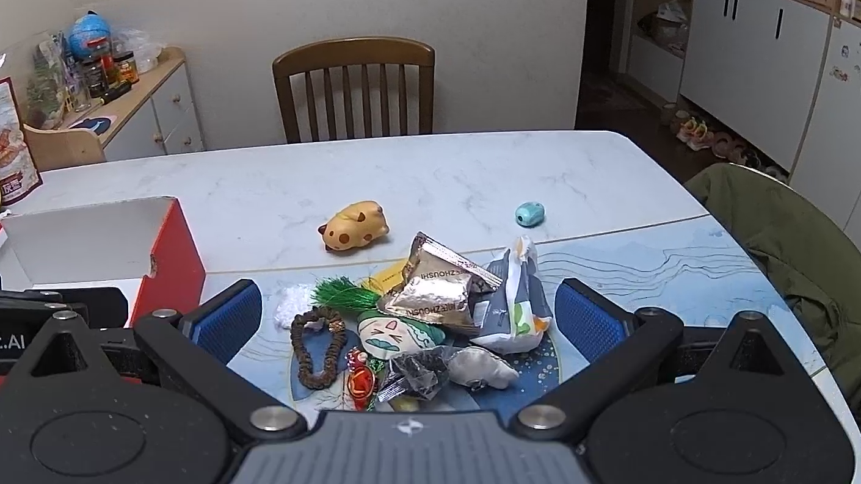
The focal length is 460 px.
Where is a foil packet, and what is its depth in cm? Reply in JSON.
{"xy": [438, 289], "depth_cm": 40.2}
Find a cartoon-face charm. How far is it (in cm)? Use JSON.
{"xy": [388, 336], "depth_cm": 36.2}
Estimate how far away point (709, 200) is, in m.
0.616
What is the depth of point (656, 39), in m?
2.558
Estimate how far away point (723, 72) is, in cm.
197.5
